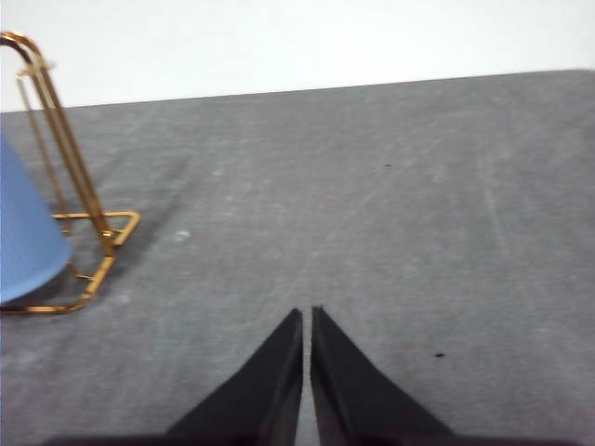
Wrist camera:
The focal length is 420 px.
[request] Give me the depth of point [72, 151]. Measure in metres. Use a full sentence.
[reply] The camera sees point [72, 151] at a depth of 0.306 metres.
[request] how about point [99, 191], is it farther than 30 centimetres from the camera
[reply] Yes
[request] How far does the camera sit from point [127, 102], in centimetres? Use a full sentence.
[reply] Point [127, 102] has a depth from the camera of 69.9 centimetres.
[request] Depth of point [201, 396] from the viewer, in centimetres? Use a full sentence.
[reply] The depth of point [201, 396] is 23.5 centimetres.
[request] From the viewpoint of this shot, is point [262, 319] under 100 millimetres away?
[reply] No
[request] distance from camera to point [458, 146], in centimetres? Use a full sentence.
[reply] From the lens, point [458, 146] is about 45.9 centimetres away.
